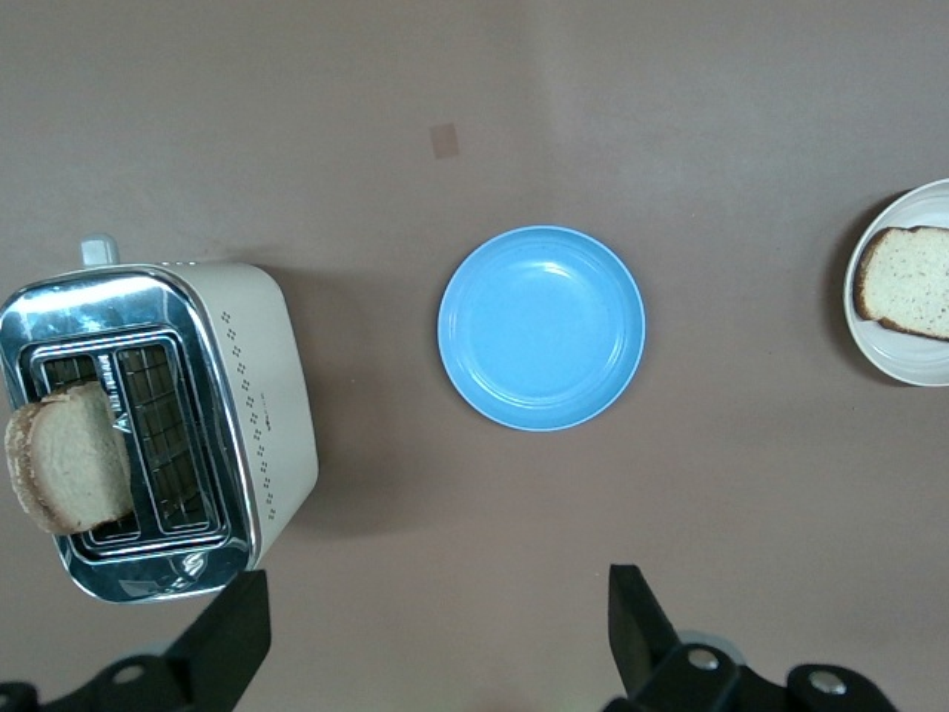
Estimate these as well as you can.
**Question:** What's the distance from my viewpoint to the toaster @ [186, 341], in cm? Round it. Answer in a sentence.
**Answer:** Measured from the camera, the toaster @ [186, 341] is 39 centimetres away.

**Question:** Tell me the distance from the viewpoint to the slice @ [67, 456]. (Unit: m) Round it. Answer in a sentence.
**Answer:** From the lens, the slice @ [67, 456] is about 0.39 metres away.

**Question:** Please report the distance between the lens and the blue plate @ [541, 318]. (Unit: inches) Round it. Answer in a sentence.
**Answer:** From where the picture was taken, the blue plate @ [541, 318] is about 22 inches away.

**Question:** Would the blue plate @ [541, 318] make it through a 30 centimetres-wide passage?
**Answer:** yes

